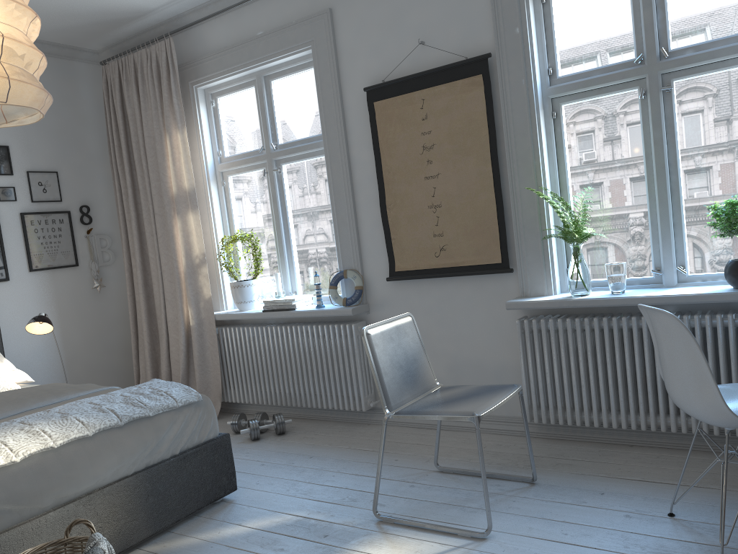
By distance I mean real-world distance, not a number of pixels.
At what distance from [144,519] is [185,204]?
7.81ft

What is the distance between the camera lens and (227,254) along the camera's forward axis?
4.58m

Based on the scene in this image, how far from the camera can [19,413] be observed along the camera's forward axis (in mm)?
2981

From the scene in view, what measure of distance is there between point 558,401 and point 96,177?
3.82 meters

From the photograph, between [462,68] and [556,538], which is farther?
[462,68]

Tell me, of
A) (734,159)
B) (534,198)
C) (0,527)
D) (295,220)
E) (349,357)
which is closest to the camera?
(0,527)

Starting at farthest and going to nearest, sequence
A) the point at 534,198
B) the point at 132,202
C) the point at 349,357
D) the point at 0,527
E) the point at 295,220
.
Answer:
the point at 132,202, the point at 295,220, the point at 349,357, the point at 534,198, the point at 0,527

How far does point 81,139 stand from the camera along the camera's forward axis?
487 centimetres

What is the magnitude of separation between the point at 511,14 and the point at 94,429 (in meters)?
2.72

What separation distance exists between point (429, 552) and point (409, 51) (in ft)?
8.53

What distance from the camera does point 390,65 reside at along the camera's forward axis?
3645 mm

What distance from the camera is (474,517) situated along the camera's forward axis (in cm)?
256

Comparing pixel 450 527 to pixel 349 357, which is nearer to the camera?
pixel 450 527

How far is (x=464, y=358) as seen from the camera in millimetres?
3639

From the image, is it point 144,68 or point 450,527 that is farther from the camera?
point 144,68

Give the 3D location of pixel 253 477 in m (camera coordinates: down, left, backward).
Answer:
(0.98, 0.60, -3.30)

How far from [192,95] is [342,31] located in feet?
4.37

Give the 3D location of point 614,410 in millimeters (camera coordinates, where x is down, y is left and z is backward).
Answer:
(582, -1178, -3068)

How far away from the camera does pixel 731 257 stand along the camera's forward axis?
9.66 ft

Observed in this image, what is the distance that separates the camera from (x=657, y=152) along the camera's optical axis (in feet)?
9.87

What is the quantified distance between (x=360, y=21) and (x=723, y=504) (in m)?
3.03

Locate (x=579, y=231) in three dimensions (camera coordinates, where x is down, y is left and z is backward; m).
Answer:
(-0.28, -1.01, -3.06)

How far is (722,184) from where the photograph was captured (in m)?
2.92
